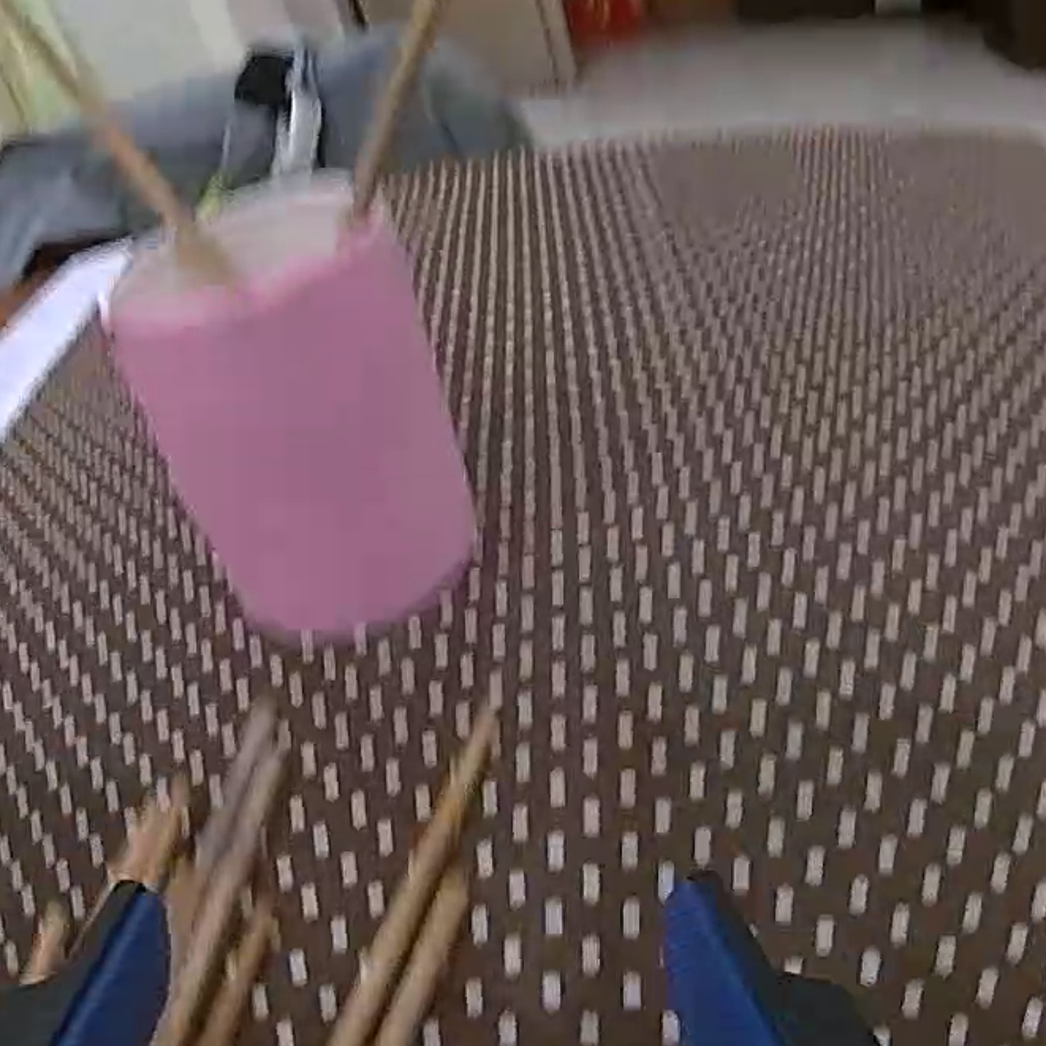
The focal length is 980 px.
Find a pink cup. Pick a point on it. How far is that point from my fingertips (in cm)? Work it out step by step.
Where the fingertips would meet: at (416, 919), depth ~ 12.9 cm
Pink cup: at (293, 399), depth ~ 23.6 cm
Ahead = object depth - fingertip depth = 23.6 - 12.9 = 10.7 cm
Right of the fingertips ~ -2.9 cm
Down from the fingertips ~ -9.8 cm
Total distance = sqrt(ahead**2 + right**2 + down**2) = sqrt(10.7**2 + (-2.9)**2 + (-9.8)**2) = 14.8 cm
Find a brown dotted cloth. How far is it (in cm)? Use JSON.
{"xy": [926, 578], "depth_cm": 23.9}
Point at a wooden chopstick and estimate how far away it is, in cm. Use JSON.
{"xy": [451, 907], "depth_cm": 20.9}
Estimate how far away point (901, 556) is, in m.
0.247
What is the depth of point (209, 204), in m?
0.689
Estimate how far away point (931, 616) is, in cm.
23.0
